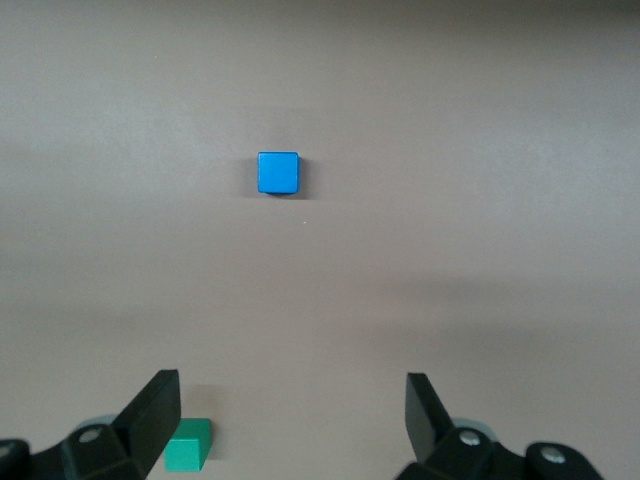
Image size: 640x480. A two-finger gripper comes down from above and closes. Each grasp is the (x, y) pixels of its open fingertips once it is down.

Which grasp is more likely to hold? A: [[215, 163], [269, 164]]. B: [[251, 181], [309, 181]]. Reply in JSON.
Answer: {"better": "B", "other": "finger_hits_object"}

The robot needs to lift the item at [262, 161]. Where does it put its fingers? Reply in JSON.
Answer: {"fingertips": [[253, 174], [307, 173]]}

